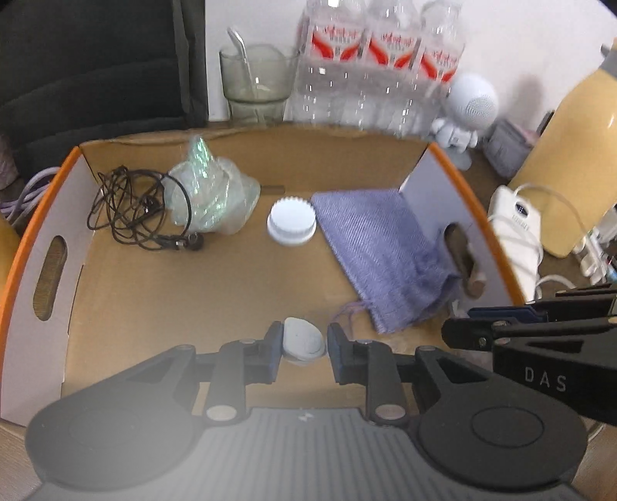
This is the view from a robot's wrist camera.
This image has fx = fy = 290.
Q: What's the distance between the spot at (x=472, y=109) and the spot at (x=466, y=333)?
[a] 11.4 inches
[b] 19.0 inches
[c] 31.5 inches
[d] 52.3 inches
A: a
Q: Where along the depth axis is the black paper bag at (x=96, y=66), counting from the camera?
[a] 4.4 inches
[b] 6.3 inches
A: b
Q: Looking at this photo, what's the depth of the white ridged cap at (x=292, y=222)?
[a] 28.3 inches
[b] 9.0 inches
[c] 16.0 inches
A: b
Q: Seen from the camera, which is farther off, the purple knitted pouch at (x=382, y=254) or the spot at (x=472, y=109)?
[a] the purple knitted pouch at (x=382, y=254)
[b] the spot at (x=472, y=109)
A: b
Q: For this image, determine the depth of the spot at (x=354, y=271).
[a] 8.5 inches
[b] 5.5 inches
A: a
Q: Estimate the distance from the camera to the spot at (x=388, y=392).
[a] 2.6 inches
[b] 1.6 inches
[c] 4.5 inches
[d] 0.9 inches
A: a
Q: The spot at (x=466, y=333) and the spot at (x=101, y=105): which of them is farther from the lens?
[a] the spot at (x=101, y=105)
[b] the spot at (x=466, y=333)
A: a
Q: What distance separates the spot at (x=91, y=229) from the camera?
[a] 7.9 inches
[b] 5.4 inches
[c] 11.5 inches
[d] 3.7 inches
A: a
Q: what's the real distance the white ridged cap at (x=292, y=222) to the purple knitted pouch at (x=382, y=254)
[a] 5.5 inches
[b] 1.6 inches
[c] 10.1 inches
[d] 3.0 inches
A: d
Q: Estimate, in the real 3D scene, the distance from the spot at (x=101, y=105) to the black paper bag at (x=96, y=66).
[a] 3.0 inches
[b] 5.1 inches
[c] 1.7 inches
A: c
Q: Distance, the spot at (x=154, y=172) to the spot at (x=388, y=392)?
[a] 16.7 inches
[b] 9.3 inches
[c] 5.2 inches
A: b
